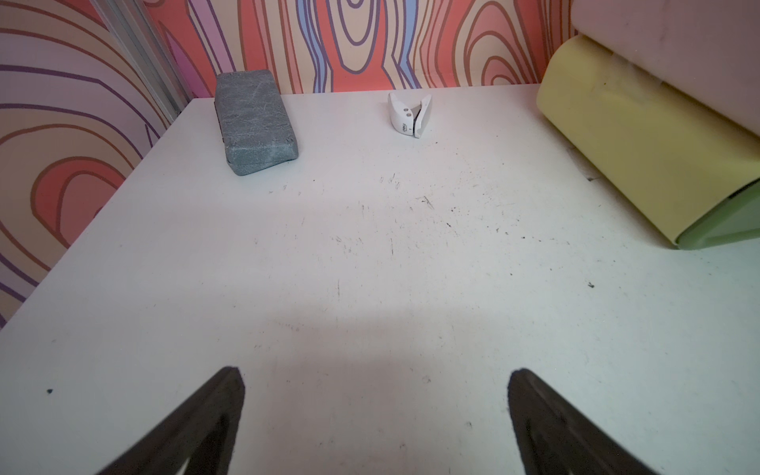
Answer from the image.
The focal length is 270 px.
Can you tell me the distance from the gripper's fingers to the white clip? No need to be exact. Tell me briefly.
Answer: About 26 cm.
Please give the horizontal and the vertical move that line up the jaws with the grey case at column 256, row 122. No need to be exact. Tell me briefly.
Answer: Translate 13 cm to the left and 6 cm up.
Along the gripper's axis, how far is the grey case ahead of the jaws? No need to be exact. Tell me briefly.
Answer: Roughly 23 cm.
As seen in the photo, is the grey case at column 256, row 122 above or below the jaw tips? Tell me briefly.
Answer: In the photo, the grey case at column 256, row 122 is above the jaw tips.
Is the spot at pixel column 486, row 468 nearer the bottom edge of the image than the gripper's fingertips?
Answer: Yes.
